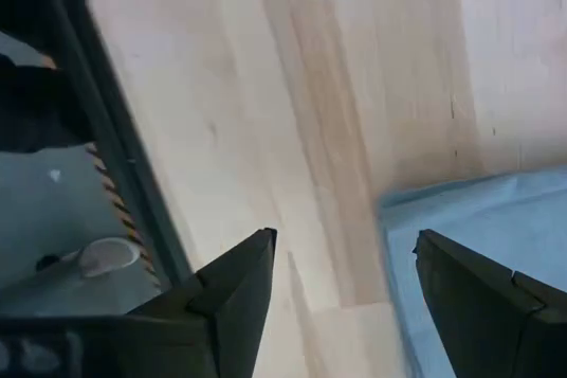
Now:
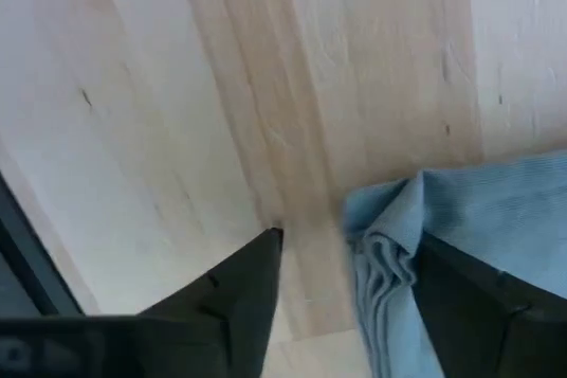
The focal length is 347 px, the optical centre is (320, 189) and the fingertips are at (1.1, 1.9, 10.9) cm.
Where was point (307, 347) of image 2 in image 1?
[351, 316]
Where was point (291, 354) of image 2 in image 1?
[338, 321]
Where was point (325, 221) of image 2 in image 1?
[369, 212]
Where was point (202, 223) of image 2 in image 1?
[280, 213]
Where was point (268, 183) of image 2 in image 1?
[328, 187]
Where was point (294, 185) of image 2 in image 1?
[345, 190]
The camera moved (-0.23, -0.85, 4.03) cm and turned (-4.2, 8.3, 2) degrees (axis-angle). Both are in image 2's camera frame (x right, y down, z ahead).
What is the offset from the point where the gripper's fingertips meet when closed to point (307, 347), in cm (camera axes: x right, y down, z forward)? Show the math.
Same point in image 1: (351, 316)
Lens distortion: small
Corrected for the turn = (351, 316) rotated by (4.2, -8.3, -2) degrees = (304, 287)
Shift in y = 287 - 347 = -60 px
Pixels from centre = 287 - 189 = 98 px
Depth = (focal length * move down - pixels from centre * move ahead) / shift = (347 * (-0.85) - 98 * 4.03) / (-60) = (-294.95 - 394.94) / (-60) = -689.89 / (-60) = 11.5 cm
Right of the camera = (x - centre x) * depth / focal length = (307 - 320) * 11.5 / 347 = -0.4 cm
Down from the camera = (y - centre y) * depth / focal length = (347 - 189) * 11.5 / 347 = 5.2 cm
From the fingertips = (right, down, depth) - fingertips = (-0.4, 5.2, 11.5) - (1.1, 1.9, 10.9) = (-1.5, 3.3, 0.6) cm
Would the fingertips close on that exact spot? no
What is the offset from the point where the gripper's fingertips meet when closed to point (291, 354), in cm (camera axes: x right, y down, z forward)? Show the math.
Same point in image 1: (338, 321)
Lens distortion: small
Corrected for the turn = (338, 321) rotated by (4.2, -8.3, -2) degrees = (292, 293)
Shift in y = 293 - 354 = -61 px
Pixels from centre = 293 - 189 = 104 px
Depth = (focal length * move down - pixels from centre * move ahead) / shift = (347 * (-0.85) - 104 * 4.03) / (-61) = (-294.95 - 419.12) / (-61) = -714.07 / (-61) = 11.7 cm
Right of the camera = (x - centre x) * depth / focal length = (291 - 320) * 11.7 / 347 = -1.0 cm
Down from the camera = (y - centre y) * depth / focal length = (354 - 189) * 11.7 / 347 = 5.6 cm
From the fingertips = (right, down, depth) - fingertips = (-1.0, 5.6, 11.7) - (1.1, 1.9, 10.9) = (-2.1, 3.7, 0.8) cm
Would the fingertips close on that exact spot? no
